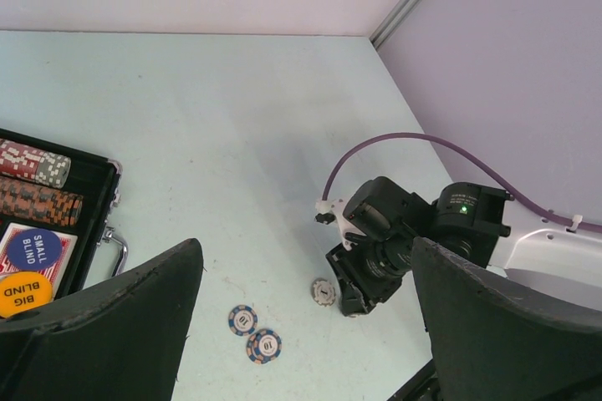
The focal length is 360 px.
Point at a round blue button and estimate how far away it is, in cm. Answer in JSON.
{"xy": [35, 244], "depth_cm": 38.6}
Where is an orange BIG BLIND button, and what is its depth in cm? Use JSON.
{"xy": [22, 290], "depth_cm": 36.5}
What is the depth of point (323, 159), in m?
0.69
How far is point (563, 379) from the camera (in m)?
0.06
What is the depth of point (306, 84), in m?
0.75
